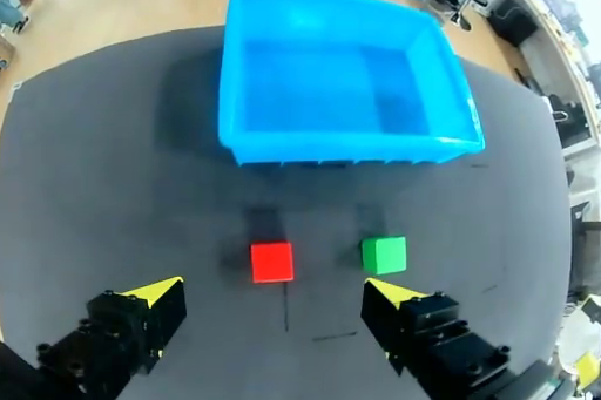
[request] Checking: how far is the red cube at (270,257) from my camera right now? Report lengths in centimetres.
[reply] 18.0 cm.
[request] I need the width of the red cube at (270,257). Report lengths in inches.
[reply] 1.2 in.
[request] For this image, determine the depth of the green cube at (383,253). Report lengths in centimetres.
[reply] 18.2 cm.
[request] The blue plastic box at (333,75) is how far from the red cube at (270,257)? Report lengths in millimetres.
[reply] 193 mm.
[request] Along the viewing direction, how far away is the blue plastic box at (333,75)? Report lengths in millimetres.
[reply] 236 mm.
